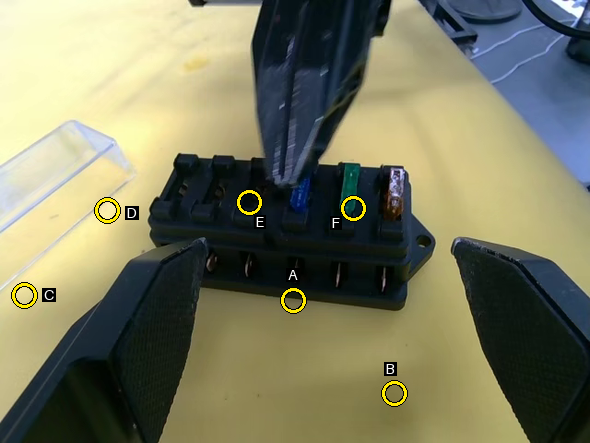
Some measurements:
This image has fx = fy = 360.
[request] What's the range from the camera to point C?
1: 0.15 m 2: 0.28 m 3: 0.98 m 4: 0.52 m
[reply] 1
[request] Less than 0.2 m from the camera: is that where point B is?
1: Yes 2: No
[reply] 1
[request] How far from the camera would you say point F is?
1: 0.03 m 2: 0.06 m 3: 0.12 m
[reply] 3
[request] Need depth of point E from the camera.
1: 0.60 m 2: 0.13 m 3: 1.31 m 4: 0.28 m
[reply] 2
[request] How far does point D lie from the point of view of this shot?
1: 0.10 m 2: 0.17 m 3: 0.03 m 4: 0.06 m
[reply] 2
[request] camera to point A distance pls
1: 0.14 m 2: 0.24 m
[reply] 1
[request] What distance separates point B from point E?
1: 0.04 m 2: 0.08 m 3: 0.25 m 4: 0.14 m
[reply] 2
